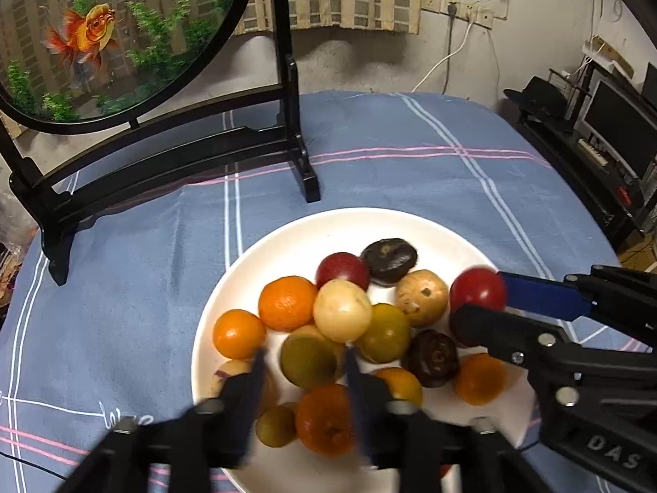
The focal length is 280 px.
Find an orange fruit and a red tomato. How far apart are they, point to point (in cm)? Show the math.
Orange fruit: at (286, 299), depth ≈ 18.5 cm
Red tomato: at (481, 287), depth ≈ 10.7 cm
Gap across the image ≈ 9.0 cm
Depth gap = 18.5 - 10.7 = 7.8 cm
Total distance = sqrt(gap across the image^2 + depth gap^2) = sqrt(9.0^2 + 7.8^2) = 11.9 cm
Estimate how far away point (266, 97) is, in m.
0.250
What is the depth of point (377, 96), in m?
0.400
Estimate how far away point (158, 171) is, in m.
0.287
